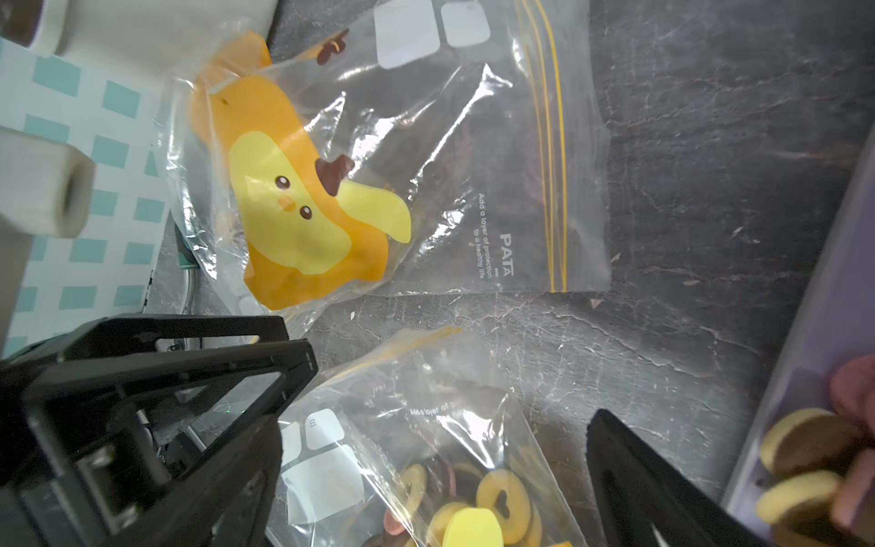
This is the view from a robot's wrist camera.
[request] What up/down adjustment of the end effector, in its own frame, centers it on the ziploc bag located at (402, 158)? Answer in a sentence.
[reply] For the arm to point straight at the ziploc bag located at (402, 158), its up/down shift in the tool frame is 0.062 meters up.
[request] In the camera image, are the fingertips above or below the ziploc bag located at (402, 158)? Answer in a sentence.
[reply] The fingertips appear below the ziploc bag located at (402, 158) in the camera image.
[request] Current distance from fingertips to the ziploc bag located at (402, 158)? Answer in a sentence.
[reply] The ziploc bag located at (402, 158) is 0.123 meters away.
